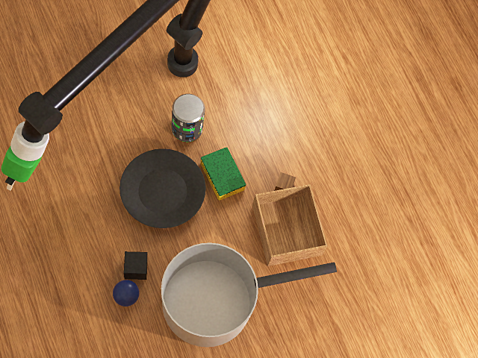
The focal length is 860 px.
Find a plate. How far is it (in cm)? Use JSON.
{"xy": [162, 188], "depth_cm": 196.2}
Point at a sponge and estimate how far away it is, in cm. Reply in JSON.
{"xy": [222, 173], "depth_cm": 195.7}
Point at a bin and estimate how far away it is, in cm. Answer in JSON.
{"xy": [289, 224], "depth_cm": 195.7}
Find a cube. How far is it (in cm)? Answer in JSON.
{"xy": [284, 181], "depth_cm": 195.9}
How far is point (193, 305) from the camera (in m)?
1.86
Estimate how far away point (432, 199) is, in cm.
201.6
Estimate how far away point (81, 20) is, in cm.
211.6
